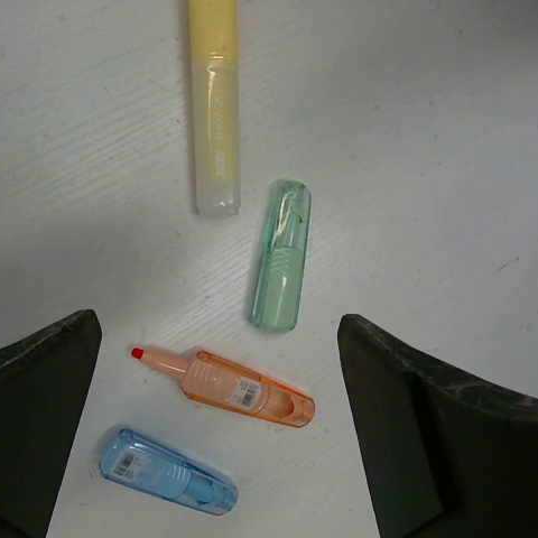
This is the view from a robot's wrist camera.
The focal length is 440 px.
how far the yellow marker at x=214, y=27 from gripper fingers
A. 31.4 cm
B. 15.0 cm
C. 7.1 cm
B

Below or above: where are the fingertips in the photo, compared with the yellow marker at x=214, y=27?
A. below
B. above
A

